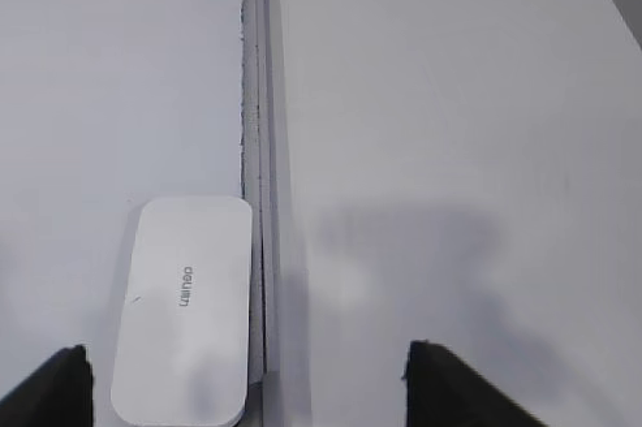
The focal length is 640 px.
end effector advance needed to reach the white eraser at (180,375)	14 centimetres.
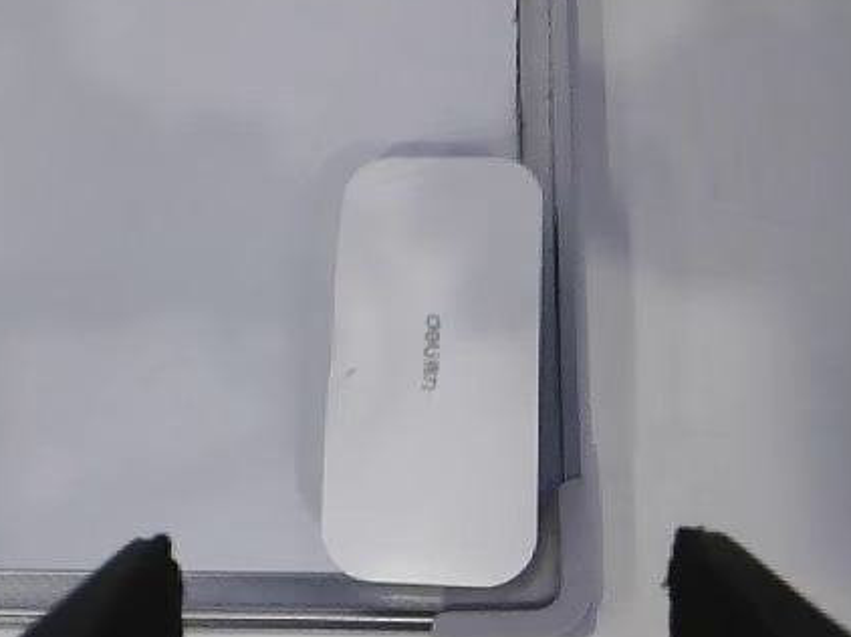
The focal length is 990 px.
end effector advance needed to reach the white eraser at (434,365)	17 centimetres.
